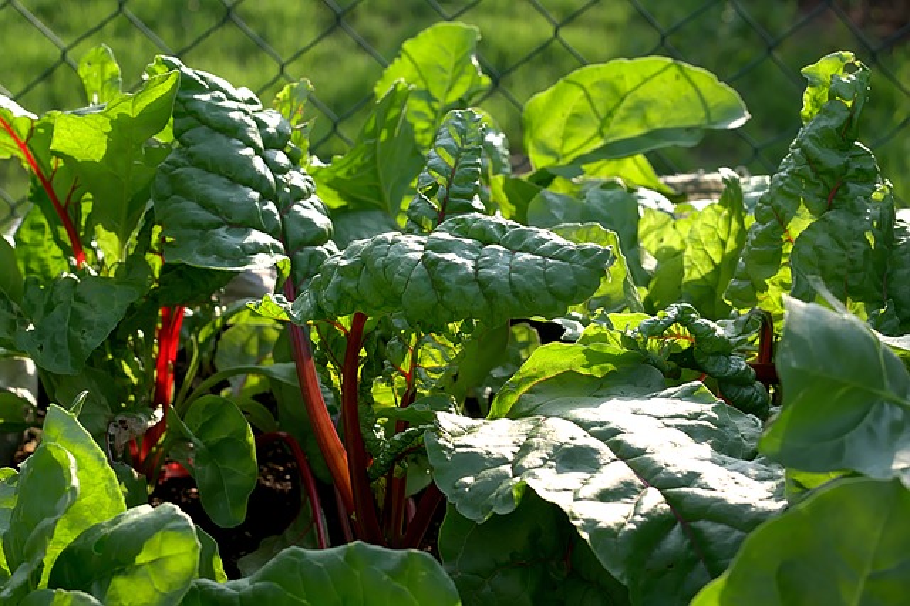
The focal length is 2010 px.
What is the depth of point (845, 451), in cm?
105.6
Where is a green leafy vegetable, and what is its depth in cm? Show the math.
Pixel: (457, 275)
Endpoints: (309, 286), (607, 263)
Size in pixels = √((607 − 309)² + (286 − 263)²) = 299 px
Real size ≈ 18.3 cm
Depth = focal length × real size / size in pixels = 2010 × 18.3 / 299 = 123.0 cm
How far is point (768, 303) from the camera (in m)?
1.479
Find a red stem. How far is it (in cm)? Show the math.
Pixel: (319, 411)
Endpoints: (285, 283), (350, 511)
Size in pixels = √((350 − 285)² + (511 − 283)²) = 237 px
Real size ≈ 17.0 cm
Depth = focal length × real size / size in pixels = 2010 × 17.0 / 237 = 144.2 cm
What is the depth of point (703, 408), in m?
1.268
